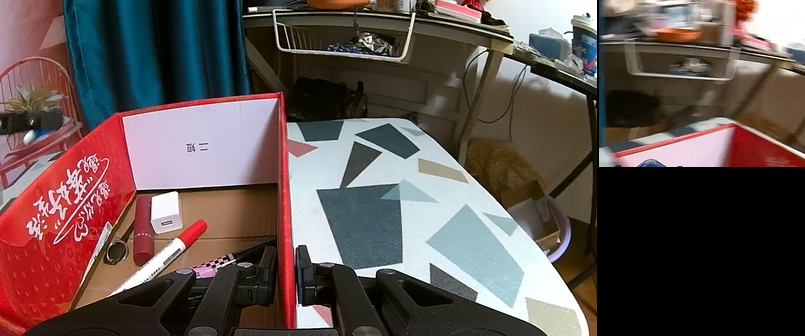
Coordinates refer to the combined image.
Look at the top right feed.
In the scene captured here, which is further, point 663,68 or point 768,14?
point 768,14

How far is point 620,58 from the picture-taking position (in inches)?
44.76

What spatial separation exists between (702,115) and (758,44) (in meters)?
0.695

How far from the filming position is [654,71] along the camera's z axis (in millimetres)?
747

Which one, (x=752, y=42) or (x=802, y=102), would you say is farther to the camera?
(x=802, y=102)

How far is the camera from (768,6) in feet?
4.010

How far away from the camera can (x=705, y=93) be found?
4.294 ft

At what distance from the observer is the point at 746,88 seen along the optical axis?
1.369 metres

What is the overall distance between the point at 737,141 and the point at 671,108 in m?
0.905

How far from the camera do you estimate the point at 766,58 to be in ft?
2.403

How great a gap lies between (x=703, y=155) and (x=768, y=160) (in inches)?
4.21

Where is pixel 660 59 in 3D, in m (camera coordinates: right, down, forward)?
(-0.142, -0.085, 0.765)

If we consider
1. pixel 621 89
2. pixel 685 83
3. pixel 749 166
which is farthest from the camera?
pixel 685 83

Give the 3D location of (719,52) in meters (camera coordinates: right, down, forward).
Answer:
(0.059, -0.103, 0.736)

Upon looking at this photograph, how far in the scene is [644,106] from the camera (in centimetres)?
100.2

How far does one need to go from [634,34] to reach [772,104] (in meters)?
1.021

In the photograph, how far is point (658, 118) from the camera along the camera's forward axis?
1017 millimetres
